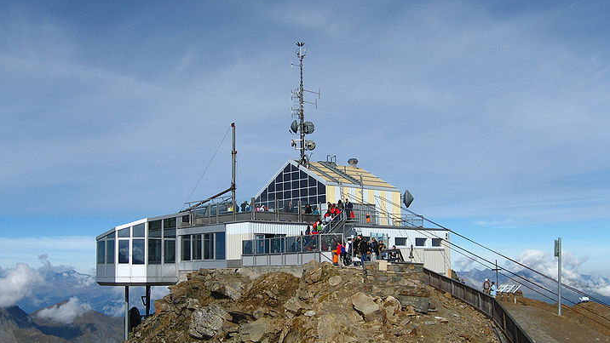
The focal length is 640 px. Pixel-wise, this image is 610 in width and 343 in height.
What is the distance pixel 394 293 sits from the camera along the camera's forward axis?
30.5 meters

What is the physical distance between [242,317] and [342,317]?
269 inches

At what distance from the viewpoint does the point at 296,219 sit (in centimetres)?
4470

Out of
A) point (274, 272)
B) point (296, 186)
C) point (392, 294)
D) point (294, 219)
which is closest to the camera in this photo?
point (392, 294)

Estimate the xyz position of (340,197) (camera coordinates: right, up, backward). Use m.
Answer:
(2.73, -1.98, -49.59)

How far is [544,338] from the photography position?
27.4m

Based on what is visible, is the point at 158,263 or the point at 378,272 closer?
the point at 378,272

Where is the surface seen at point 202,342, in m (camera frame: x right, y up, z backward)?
(-5.44, -9.08, -33.96)

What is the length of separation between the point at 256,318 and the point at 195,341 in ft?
15.6

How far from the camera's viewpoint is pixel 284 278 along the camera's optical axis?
118ft

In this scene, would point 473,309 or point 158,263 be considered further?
point 158,263

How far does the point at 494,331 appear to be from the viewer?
2754cm

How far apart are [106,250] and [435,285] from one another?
24580 mm

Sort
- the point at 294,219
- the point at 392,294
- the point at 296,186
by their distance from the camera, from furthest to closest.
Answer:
the point at 296,186
the point at 294,219
the point at 392,294

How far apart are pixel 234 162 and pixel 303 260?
18.6 meters

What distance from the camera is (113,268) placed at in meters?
45.6

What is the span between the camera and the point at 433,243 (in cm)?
4930

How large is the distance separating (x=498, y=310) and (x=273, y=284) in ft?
41.8

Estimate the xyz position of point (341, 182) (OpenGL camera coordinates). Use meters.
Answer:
(2.82, -0.87, -50.15)

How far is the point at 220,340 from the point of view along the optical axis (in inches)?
1287

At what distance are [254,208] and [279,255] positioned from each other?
5334mm

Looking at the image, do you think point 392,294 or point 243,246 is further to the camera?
point 243,246

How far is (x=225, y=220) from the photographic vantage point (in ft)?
143
